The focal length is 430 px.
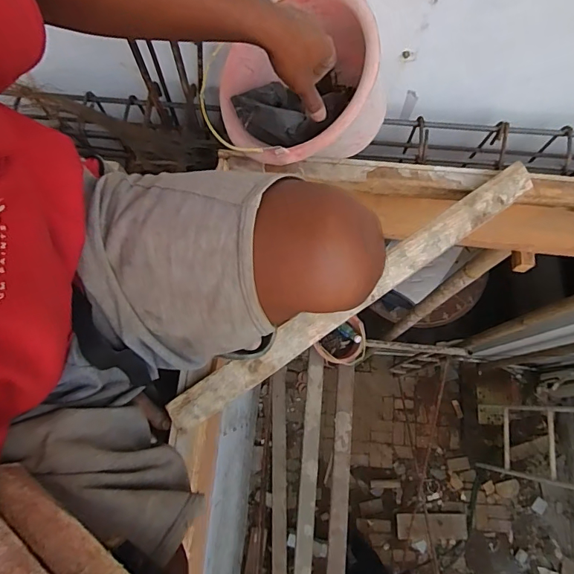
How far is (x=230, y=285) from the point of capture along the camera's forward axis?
1.187 feet

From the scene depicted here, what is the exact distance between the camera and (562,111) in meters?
0.894

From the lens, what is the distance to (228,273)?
0.359 m

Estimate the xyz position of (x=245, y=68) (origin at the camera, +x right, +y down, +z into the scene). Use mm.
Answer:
(-75, -396, 777)

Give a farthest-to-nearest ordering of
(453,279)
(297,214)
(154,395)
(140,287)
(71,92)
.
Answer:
(453,279) > (71,92) > (154,395) > (140,287) > (297,214)

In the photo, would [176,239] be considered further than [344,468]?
No

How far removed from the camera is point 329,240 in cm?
33.3

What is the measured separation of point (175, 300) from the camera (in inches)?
16.67

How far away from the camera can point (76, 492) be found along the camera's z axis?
0.423 m

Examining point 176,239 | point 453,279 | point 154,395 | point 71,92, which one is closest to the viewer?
point 176,239

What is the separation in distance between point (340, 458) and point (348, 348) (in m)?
0.574

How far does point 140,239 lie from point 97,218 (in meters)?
0.062

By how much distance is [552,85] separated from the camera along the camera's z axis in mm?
835

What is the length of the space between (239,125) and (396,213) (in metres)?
0.435

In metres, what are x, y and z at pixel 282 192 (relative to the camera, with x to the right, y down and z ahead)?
(-0.004, -0.078, 0.355)

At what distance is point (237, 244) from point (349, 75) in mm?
619

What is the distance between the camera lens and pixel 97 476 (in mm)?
440

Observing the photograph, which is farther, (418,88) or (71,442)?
(418,88)

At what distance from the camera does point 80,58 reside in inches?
30.93

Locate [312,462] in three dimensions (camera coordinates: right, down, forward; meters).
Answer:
(0.134, 0.912, 2.236)

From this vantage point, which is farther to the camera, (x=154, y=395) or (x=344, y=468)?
(x=344, y=468)

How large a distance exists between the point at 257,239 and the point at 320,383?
215.0cm

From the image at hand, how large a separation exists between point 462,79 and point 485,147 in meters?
0.200
